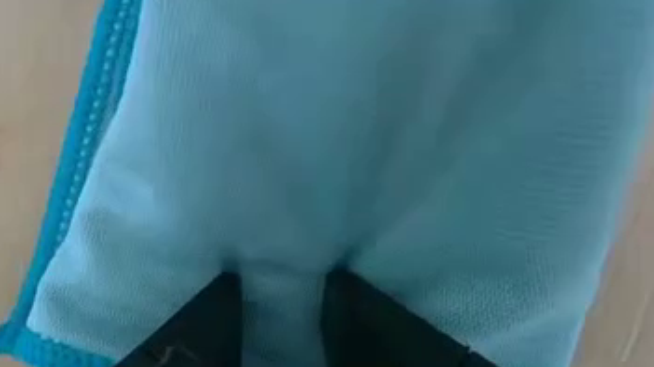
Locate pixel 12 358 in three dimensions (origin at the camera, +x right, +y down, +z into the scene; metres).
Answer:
(-0.060, 0.033, 0.106)

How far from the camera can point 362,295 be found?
0.096 meters

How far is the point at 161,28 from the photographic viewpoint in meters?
0.102

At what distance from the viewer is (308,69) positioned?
103 millimetres

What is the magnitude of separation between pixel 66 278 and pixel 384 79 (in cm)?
6.7

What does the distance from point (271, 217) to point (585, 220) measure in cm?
5.1

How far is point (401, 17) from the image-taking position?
10.3 cm

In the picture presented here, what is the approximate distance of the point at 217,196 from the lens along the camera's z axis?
0.103 meters

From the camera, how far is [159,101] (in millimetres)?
102

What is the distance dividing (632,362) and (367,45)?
68 mm

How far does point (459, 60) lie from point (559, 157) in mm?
23

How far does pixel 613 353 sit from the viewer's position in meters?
0.107

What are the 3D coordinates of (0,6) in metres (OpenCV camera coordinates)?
(-0.060, -0.033, 0.104)

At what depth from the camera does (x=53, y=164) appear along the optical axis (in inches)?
4.13

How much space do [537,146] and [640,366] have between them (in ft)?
0.132

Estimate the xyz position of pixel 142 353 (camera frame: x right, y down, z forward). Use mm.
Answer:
(-22, 20, 70)

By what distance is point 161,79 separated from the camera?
0.102 m
